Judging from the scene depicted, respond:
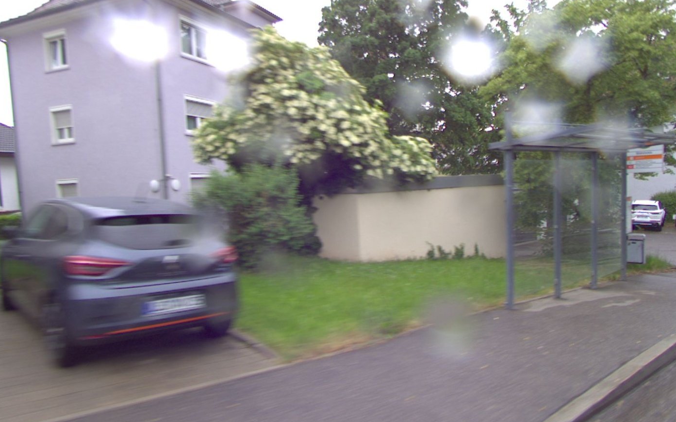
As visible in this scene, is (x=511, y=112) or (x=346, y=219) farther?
(x=346, y=219)

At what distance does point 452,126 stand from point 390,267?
612 inches

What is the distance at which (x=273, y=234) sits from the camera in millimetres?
7802

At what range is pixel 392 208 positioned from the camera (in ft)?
35.7

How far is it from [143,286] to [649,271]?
37.1 feet

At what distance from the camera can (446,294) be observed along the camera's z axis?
22.6 feet

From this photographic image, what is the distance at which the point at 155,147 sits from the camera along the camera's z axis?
1703cm

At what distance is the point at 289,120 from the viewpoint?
9.26 meters

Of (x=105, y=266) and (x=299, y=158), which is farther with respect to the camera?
(x=299, y=158)

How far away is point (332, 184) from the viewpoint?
10705 millimetres

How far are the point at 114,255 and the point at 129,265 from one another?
140 mm

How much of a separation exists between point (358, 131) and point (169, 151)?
9786 mm

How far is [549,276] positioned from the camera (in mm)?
9317

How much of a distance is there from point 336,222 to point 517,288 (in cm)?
449

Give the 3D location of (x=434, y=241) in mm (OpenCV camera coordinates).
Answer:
(2364, 713, 11782)

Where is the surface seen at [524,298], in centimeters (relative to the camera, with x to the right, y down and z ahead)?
(287, 130, 742)

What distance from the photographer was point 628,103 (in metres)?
11.3

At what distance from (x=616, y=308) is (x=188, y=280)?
601cm

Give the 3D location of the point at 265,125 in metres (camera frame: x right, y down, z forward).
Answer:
(-1.41, -1.62, 9.46)

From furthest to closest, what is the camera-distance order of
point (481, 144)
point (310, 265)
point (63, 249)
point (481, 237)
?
point (481, 144), point (481, 237), point (310, 265), point (63, 249)

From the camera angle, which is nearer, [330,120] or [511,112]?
[511,112]

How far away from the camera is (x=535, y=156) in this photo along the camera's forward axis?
498 inches

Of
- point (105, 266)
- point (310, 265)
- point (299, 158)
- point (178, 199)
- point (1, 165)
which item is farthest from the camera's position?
point (1, 165)
